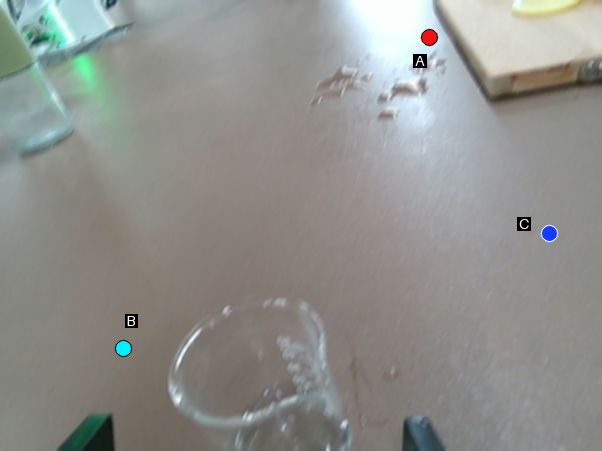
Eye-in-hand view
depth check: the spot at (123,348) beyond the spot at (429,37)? no
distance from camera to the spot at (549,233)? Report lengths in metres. Close to 0.242 metres.
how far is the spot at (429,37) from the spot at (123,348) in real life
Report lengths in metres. The distance is about 0.455 metres.
